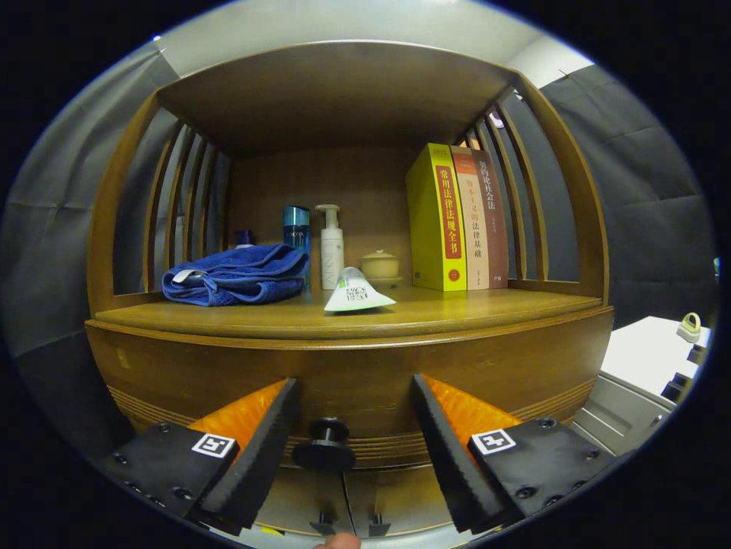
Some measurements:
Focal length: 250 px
Compute the depth of the wooden drawer located at 350,381 in camera coordinates. Tell me briefly. Maybe 0.137 metres.
How much farther away does pixel 459,145 sit than pixel 214,138? Answer in a sentence. That's about 0.091 metres.
Compute the depth of pixel 368,246 in camera coordinates. Answer in a sentence. It's 0.501 metres away.
delta depth pixel 465,166 vs pixel 148,289? Tell me briefly. Estimated 0.081 metres.
Please report the distance between the lens and pixel 490,273. Answer in a sentence. I'd estimate 0.339 metres.
What depth would a depth sensor at the camera report for pixel 480,255? Tell me briefly. Close to 0.339 metres.
